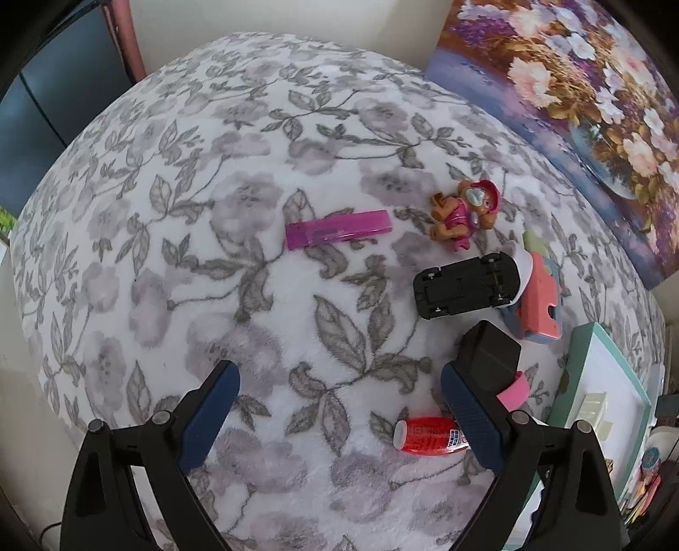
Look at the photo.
> Camera-to-spot at pixel column 149, row 275 range in millimetres? A rough figure will do.
Roughly 176 mm from the viewpoint.
> Could you tell me how far apart the spot at pixel column 445, row 196 and the spot at pixel column 149, row 275 really are in millimetres? A rough figure will do.
~269 mm
> What distance is the spot at pixel column 326, row 233 from the camera at in millimetres? A rough figure will do.
Somewhere near 187 mm.
> Which is further off, the spot at pixel column 419, row 226 or the spot at pixel column 346, row 321?
My answer is the spot at pixel column 419, row 226.
> Estimate how far the spot at pixel column 472, row 259 lies from the spot at pixel column 326, row 233 in the physical scene. Measure in millimetres. A rough figure will do.
About 105 mm apart.
